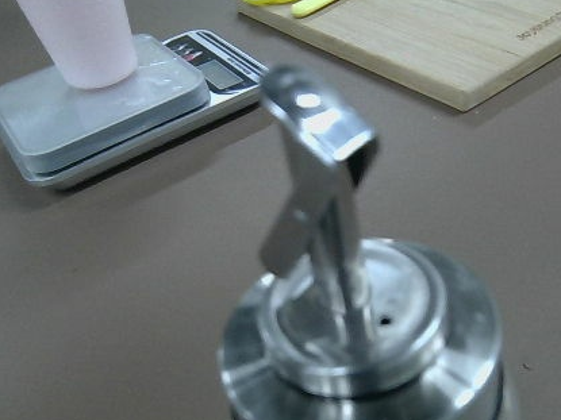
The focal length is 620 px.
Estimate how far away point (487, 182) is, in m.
0.401
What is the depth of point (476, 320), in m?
0.109
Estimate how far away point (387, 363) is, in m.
0.100
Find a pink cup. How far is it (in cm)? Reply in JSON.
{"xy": [76, 14], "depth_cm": 43.4}
